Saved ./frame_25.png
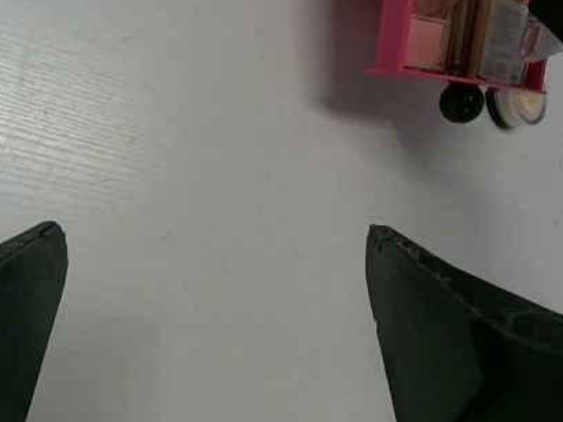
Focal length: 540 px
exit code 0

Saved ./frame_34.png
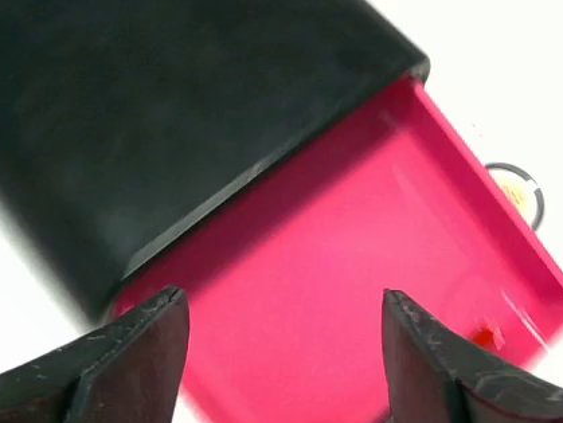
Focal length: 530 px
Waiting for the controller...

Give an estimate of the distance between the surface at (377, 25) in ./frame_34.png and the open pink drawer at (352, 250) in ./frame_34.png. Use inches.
4.1

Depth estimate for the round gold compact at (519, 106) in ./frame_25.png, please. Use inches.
20.2

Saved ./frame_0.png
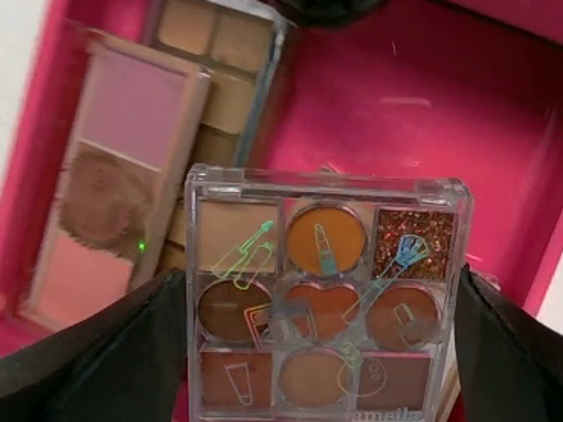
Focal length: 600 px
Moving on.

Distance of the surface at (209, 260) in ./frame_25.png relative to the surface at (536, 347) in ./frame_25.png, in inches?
10.6

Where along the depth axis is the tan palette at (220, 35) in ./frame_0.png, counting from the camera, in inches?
7.7

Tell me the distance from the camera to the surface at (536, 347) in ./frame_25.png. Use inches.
2.8

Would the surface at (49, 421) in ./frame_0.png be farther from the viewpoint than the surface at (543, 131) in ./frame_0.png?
No.

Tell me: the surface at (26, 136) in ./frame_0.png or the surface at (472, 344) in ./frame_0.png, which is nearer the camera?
surface at (472, 344) in ./frame_0.png

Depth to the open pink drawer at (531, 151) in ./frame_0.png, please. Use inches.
7.6

